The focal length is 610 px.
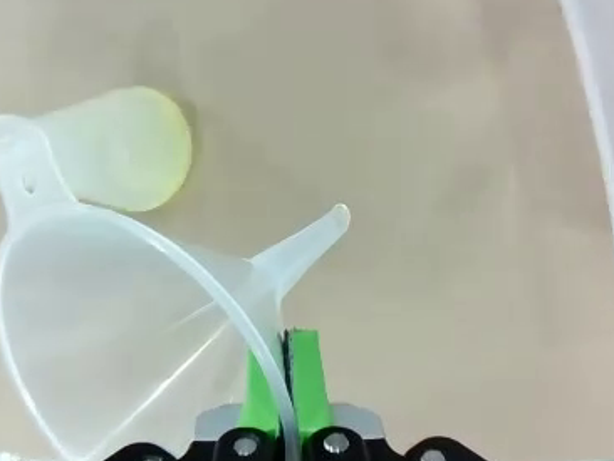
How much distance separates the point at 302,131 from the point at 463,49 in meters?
0.133

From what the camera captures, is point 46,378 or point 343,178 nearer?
point 46,378

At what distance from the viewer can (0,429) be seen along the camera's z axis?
0.611m

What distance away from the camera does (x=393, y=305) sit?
1.460 feet

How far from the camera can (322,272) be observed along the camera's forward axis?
459 mm

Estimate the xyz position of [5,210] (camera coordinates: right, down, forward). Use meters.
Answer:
(-0.302, -0.018, 0.562)

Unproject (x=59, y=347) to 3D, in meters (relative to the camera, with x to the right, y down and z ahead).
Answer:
(-0.068, 0.033, 0.158)

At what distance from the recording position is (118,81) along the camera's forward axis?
19.57 inches

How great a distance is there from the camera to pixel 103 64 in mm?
500

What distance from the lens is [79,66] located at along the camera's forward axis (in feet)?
1.671

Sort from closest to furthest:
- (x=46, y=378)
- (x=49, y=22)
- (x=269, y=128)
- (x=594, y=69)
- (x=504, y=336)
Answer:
(x=46, y=378) → (x=594, y=69) → (x=504, y=336) → (x=269, y=128) → (x=49, y=22)

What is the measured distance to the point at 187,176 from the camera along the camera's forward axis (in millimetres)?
487

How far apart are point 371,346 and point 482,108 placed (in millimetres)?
193

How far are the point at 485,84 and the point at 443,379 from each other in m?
0.216

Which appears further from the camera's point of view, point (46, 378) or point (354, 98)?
point (354, 98)

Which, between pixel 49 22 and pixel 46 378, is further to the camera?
pixel 49 22

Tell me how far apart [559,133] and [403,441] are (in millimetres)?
259

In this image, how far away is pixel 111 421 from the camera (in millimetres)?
164

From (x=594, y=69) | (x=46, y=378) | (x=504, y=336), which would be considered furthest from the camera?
(x=504, y=336)

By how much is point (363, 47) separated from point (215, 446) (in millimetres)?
371

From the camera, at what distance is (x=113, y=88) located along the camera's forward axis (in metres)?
0.499

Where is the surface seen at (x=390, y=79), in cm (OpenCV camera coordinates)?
(6.0, -10.7, 42.4)

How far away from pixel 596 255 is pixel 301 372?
336 millimetres
